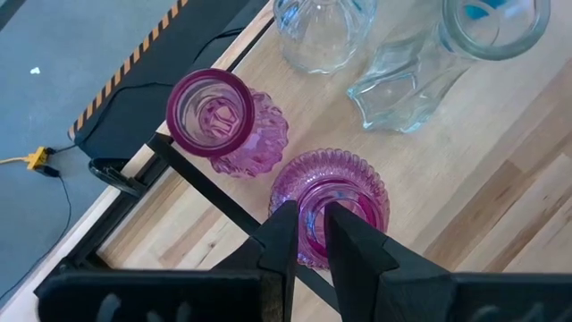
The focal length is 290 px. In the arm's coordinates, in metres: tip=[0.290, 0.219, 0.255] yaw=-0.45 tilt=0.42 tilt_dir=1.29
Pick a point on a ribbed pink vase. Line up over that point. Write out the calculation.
Ribbed pink vase: at (328, 175)
Where the gripper would land: (314, 213)
Gap right in the picture ≈ 0.005 m
Gap up in the picture ≈ 0.015 m
Picture right, in the arm's axes = (cos(yaw), sin(yaw)) = (cos(-0.45), sin(-0.45)) = (0.900, -0.435)
Picture up, in the arm's axes = (-sin(yaw), cos(yaw)) = (0.435, 0.900)
Move = gap right × picture right + gap up × picture up = 0.005 × (0.900, -0.435) + 0.015 × (0.435, 0.900) = (0.011, 0.011) m
Target = tip + move = (0.290, 0.219) + (0.011, 0.011) = (0.301, 0.230) m
Length of the move = √(0.011² + 0.011²) = 0.016 m
Lined up already (within 0.02 m)? 0.016 < 0.02, so yes
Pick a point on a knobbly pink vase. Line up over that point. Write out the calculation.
Knobbly pink vase: at (227, 124)
Where the gripper would land: (314, 213)
Gap right in the picture ≈ -0.036 m
Gap up in the picture ≈ 0.036 m
Picture right, in the arm's axes = (cos(yaw), sin(yaw)) = (cos(-0.45), sin(-0.45)) = (0.900, -0.435)
Picture up, in the arm's axes = (-sin(yaw), cos(yaw)) = (0.435, 0.900)
Move = gap right × picture right + gap up × picture up = -0.036 × (0.900, -0.435) + 0.036 × (0.435, 0.900) = (-0.017, 0.048) m
Target = tip + move = (0.290, 0.219) + (-0.017, 0.048) = (0.273, 0.267) m
Length of the move = √((-0.017)² + 0.048²) = 0.051 m
Lined up already (within 0.02 m)? 0.051 ≥ 0.02, so no
